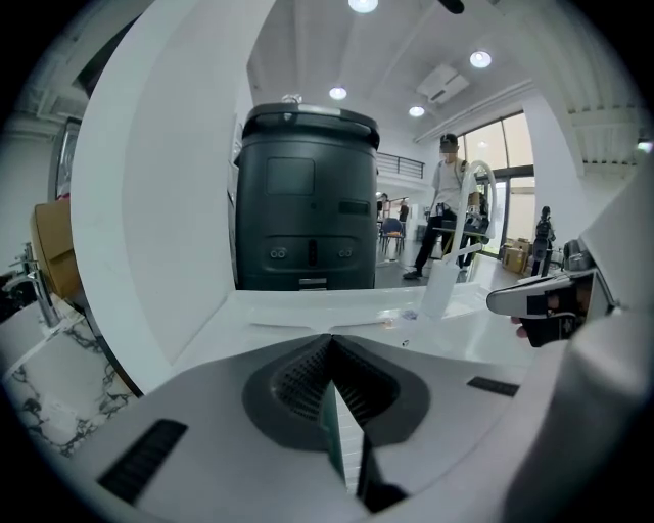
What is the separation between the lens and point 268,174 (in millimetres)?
429

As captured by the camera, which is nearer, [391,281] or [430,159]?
[391,281]

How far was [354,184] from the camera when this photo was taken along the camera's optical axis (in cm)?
49.3

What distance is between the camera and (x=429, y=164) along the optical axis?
499.8 cm

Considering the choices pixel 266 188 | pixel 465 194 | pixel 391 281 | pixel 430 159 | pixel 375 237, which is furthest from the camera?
pixel 430 159

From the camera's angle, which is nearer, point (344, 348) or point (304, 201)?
point (344, 348)

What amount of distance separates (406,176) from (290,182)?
21.202 feet

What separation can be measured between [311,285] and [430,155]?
7.289m

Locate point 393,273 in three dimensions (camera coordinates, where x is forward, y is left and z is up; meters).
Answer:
(2.074, -0.915, -0.187)

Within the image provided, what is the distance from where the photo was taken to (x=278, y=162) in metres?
0.424

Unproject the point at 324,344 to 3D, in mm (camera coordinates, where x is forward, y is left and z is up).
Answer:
(97, 3, -57)

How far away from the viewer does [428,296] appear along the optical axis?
0.286 m

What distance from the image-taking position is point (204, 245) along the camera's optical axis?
22.7cm

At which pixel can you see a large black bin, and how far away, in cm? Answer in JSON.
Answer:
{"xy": [307, 199], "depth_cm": 46.7}

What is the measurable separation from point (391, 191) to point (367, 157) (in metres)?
5.935

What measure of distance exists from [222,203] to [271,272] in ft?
0.928

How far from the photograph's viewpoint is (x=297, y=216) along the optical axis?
0.475 m

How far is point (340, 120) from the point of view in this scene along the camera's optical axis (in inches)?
15.01
